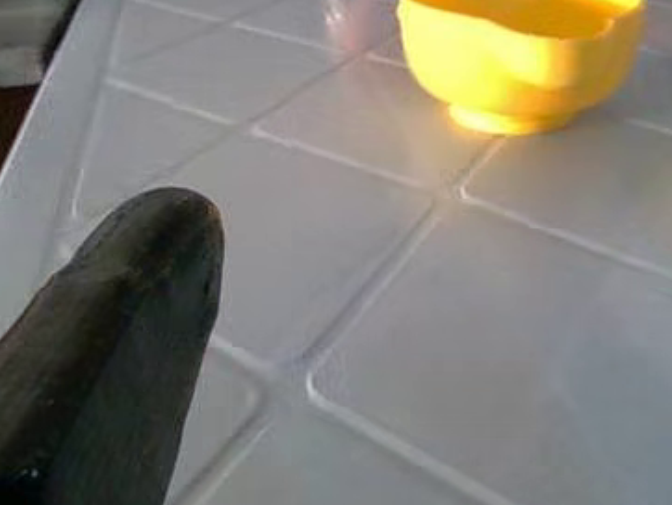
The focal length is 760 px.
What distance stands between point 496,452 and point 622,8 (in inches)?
9.09

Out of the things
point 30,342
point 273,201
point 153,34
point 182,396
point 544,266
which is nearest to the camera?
point 30,342

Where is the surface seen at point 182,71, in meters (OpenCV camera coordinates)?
(-0.082, -0.098, 0.409)

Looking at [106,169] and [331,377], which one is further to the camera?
[106,169]

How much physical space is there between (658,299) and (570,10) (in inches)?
7.24

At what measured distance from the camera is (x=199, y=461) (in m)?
0.19

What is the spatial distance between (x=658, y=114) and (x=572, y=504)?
0.762 ft

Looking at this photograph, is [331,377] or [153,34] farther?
[153,34]

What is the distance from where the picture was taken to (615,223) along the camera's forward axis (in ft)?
0.86

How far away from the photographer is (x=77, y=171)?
316mm

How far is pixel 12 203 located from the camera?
11.67 inches

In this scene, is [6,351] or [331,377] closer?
[6,351]

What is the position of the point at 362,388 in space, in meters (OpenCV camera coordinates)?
(0.008, 0.036, 0.204)

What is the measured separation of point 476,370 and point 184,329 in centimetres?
13.3

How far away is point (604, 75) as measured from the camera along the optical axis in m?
0.29

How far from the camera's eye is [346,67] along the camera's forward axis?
0.40m

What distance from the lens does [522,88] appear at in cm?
28.4

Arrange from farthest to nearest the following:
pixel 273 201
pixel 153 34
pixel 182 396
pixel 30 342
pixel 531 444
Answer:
pixel 153 34 → pixel 273 201 → pixel 531 444 → pixel 182 396 → pixel 30 342

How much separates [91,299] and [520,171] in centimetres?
25.0

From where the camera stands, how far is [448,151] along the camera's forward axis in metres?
0.32

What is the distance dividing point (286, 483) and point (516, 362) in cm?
7.2

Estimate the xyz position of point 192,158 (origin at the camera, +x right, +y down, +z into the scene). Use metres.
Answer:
(-0.060, -0.040, 0.322)

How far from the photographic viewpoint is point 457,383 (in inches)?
8.04
